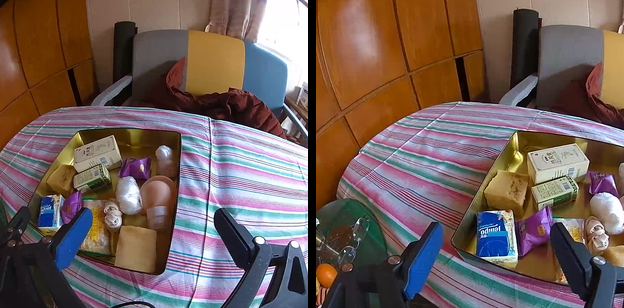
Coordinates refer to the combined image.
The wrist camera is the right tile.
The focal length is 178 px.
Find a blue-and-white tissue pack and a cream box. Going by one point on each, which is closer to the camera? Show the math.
Blue-and-white tissue pack: pixel (496, 238), depth ≈ 22.6 cm
Cream box: pixel (557, 163), depth ≈ 28.2 cm
Depths: 22.6 < 28.2
Answer: blue-and-white tissue pack
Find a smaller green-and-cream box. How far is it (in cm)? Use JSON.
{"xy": [555, 193], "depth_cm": 26.6}
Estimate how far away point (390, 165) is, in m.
0.413
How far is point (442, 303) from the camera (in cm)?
19.0
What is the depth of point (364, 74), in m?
0.450
